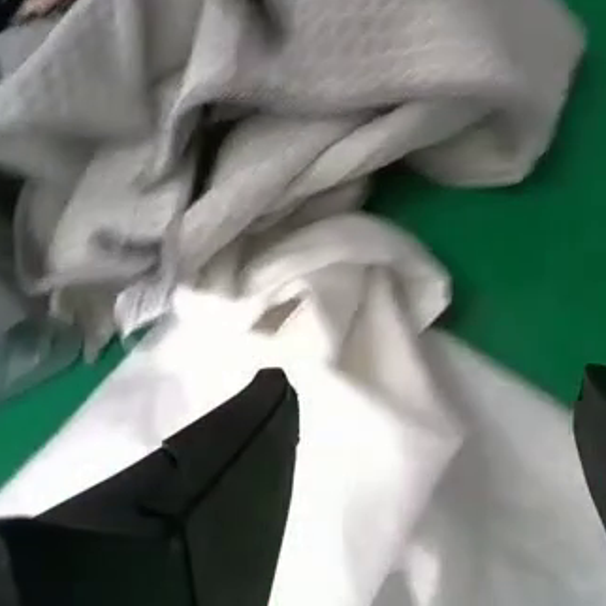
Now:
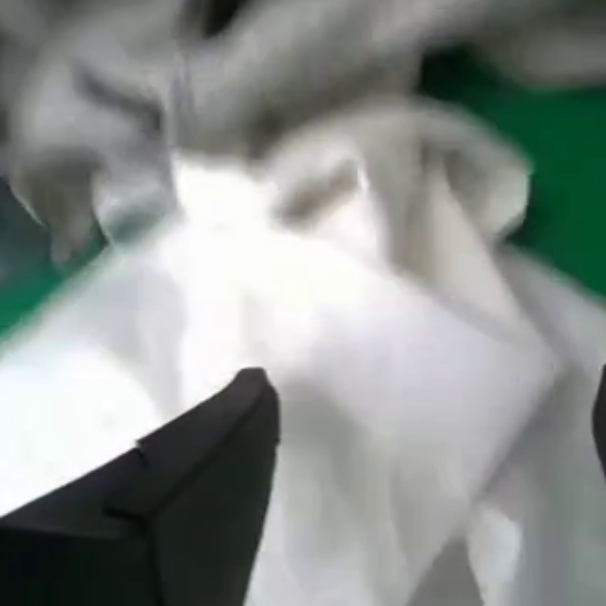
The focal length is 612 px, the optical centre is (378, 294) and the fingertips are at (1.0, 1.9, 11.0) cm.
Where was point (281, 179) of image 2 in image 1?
[254, 295]
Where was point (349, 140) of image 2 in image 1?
[305, 261]
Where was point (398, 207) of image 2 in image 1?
[344, 314]
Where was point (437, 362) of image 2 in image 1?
[372, 437]
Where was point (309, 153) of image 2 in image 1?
[274, 274]
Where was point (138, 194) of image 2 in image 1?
[151, 306]
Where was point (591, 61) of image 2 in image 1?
[499, 165]
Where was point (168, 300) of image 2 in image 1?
[171, 386]
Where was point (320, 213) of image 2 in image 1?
[284, 319]
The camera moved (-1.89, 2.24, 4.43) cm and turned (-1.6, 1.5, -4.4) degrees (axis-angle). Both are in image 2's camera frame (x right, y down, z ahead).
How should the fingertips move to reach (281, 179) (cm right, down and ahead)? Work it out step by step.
Same point in image 1: (254, 295)
Lens distortion: small
With the camera's turn undone = (254, 295) rotated by (1.6, -1.5, 4.4) degrees = (238, 268)
Shift in y = 268 - 179 = 89 px
Pixels from centre = 268 - 294 = -26 px
Depth = (focal length * move down - pixels from centre * move ahead) / shift = (612 * 2.24 - (-26) * 4.43) / 89 = (1370.88 - (-115.18)) / 89 = 1486.06 / 89 = 16.7 cm
Right of the camera = (x - centre x) * depth / focal length = (281 - 378) * 16.7 / 612 = -2.6 cm
Down from the camera = (y - centre y) * depth / focal length = (179 - 294) * 16.7 / 612 = -3.1 cm
From the fingertips = (right, down, depth) - fingertips = (-2.6, -3.1, 16.7) - (1.0, 1.9, 11.0) = (-3.6, -5.0, 5.7) cm
Would closing now pinch that exact spot? no
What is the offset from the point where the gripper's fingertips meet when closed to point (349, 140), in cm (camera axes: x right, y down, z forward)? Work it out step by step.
Same point in image 1: (305, 261)
Lens distortion: small
With the camera's turn undone = (305, 261) rotated by (1.6, -1.5, 4.4) degrees = (292, 238)
Shift in y = 238 - 140 = 98 px
Pixels from centre = 238 - 294 = -56 px
Depth = (focal length * move down - pixels from centre * move ahead) / shift = (612 * 2.24 - (-56) * 4.43) / 98 = (1370.88 - (-248.08)) / 98 = 1618.96 / 98 = 16.5 cm
Right of the camera = (x - centre x) * depth / focal length = (349 - 378) * 16.5 / 612 = -0.8 cm
Down from the camera = (y - centre y) * depth / focal length = (140 - 294) * 16.5 / 612 = -4.2 cm
From the fingertips = (right, down, depth) - fingertips = (-0.8, -4.2, 16.5) - (1.0, 1.9, 11.0) = (-1.8, -6.1, 5.5) cm
Would closing now pinch that exact spot? no
